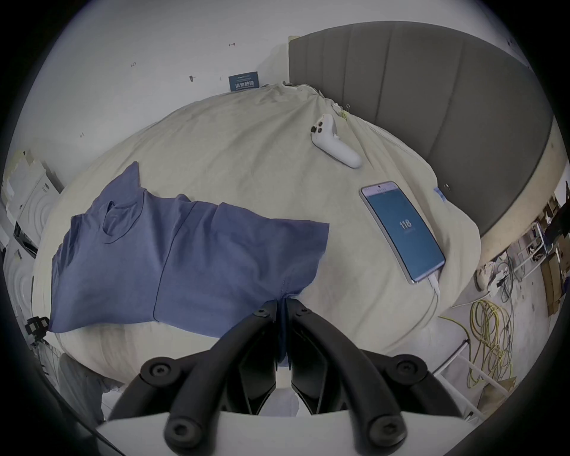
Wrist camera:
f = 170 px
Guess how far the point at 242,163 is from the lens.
0.276 m
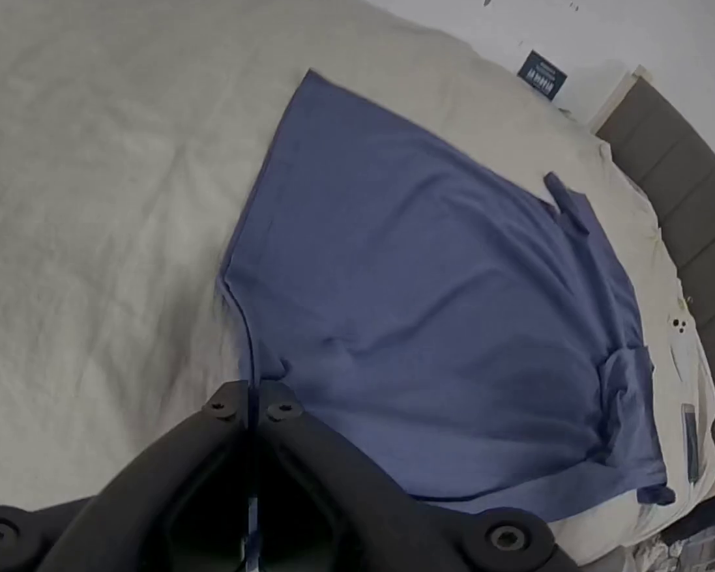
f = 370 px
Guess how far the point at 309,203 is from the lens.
0.309 m
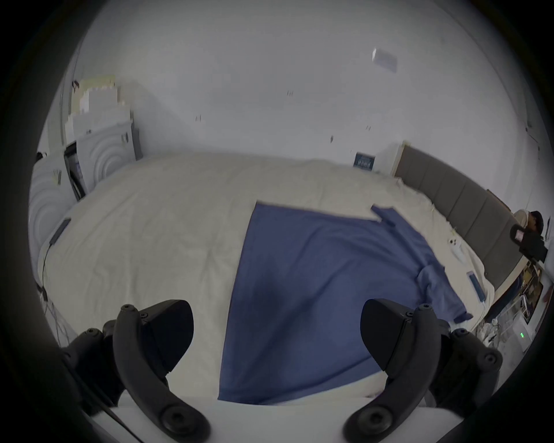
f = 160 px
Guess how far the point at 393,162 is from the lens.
1.109 m
